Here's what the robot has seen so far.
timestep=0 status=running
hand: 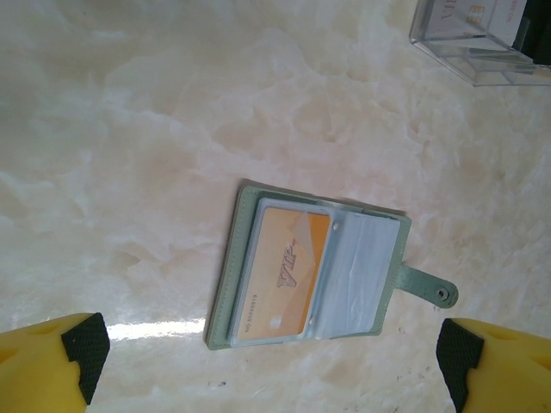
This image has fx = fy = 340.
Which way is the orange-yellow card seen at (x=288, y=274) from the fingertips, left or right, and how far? Right: 11 mm
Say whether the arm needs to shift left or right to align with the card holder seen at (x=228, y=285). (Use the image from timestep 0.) Left
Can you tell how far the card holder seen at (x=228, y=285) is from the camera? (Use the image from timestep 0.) Approximately 207 mm
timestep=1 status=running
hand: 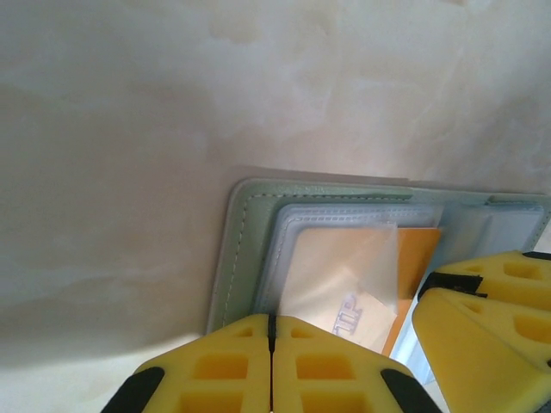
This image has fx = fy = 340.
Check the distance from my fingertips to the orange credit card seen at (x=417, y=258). Approximately 56 mm
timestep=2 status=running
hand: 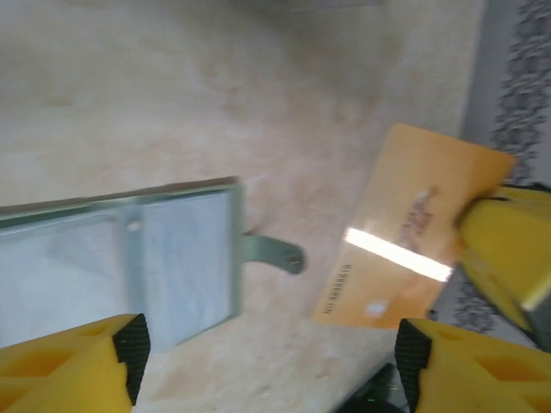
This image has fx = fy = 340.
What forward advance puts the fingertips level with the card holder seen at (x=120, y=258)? Approximately 81 mm
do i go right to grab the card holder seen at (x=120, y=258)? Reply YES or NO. NO
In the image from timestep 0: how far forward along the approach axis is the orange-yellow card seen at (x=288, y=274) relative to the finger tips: Approximately 111 mm
